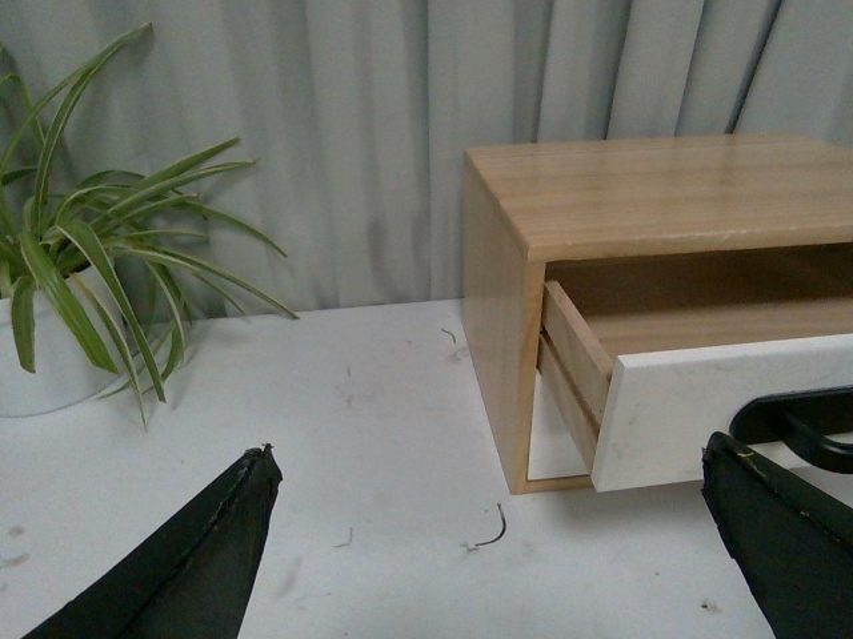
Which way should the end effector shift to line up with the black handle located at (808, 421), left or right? Should be right.
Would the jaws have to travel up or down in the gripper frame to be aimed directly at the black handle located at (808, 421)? You'd move down.
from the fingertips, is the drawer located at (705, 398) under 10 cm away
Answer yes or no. no
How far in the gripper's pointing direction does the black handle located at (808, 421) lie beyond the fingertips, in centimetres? 11.3 cm forward.
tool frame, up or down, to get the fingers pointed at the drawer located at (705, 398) The gripper should go down.
